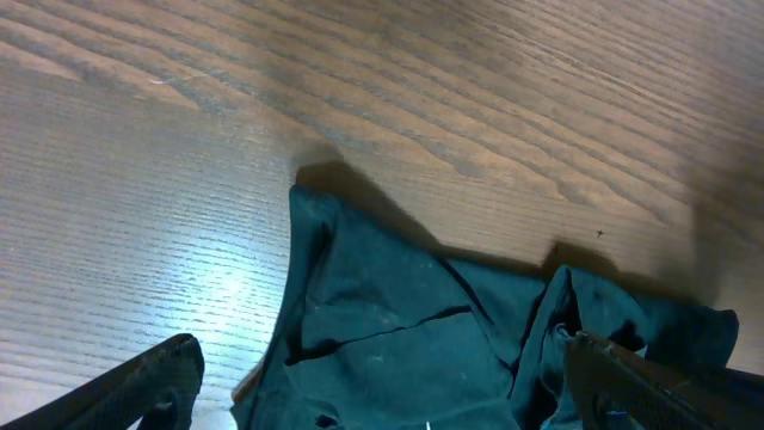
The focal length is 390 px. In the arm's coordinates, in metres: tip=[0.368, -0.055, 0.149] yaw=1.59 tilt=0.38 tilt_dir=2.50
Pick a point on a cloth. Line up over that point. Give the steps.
Cloth: at (423, 336)
Spot straight below the gripper: (327, 238)
Offset right in the image ~ 0.061 m
Offset up in the image ~ -0.067 m
Image right, in the arm's axes = (cos(yaw), sin(yaw)) = (cos(1.59), sin(1.59)) = (-0.019, 1.000)
Image up, in the arm's axes = (-sin(yaw), cos(yaw)) = (-1.000, -0.019)
Move = offset right * image right + offset up * image up = 0.061 * (-0.019, 1.000) + (-0.067) * (-1.000, -0.019) = (0.066, 0.062) m
New position = tip + move = (0.368, -0.055) + (0.066, 0.062) = (0.434, 0.007) m
Length of the move = sqrt(0.066**2 + 0.062**2) = 0.091 m
Lined up already (within 0.02 m)? 0.091 >= 0.02, so no
